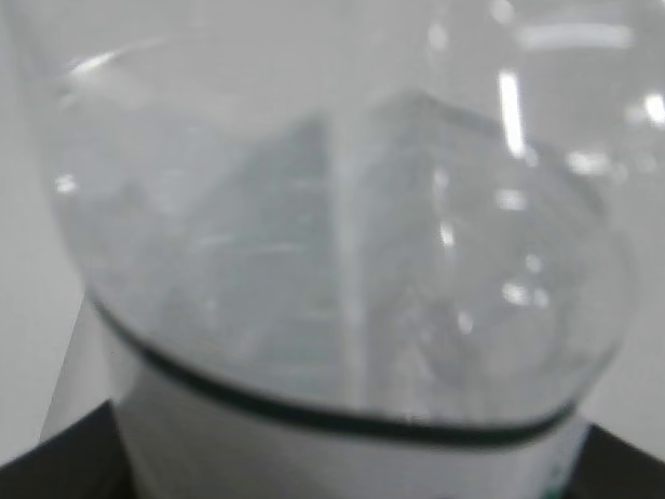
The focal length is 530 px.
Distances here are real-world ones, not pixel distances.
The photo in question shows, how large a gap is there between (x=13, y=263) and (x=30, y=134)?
94mm

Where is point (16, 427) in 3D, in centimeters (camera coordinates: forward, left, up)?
(39.5, 23.1, -13.0)

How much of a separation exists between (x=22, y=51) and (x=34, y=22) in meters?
0.026

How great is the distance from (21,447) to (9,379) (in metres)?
0.057

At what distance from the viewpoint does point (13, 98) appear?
0.369m

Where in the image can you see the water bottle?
[337,260]

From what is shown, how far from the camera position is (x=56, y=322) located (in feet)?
1.405

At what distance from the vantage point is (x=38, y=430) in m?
0.419

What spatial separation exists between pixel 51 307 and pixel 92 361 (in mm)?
59

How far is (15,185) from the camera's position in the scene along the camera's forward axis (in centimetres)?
37.7

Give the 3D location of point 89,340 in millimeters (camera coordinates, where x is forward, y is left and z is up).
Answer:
(452, 205, -77)

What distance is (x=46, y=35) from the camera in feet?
1.292

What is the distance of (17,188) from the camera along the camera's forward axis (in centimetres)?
37.9

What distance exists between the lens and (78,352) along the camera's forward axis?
44.9 centimetres

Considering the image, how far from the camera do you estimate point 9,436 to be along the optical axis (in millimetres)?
388
